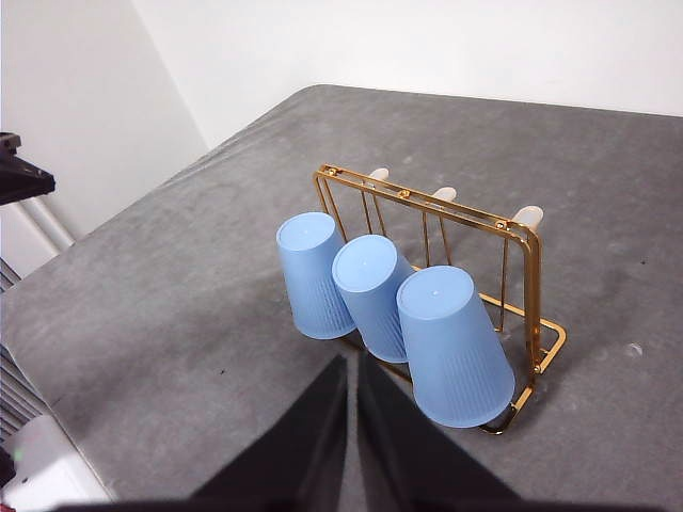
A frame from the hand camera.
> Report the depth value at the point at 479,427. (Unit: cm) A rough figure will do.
approximately 41 cm
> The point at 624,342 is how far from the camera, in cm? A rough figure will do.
approximately 43 cm
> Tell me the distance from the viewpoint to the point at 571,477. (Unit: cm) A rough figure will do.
approximately 36 cm
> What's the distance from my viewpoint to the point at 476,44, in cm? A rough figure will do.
approximately 78 cm
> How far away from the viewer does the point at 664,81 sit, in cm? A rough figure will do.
approximately 64 cm
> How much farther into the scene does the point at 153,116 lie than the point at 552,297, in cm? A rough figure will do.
approximately 98 cm
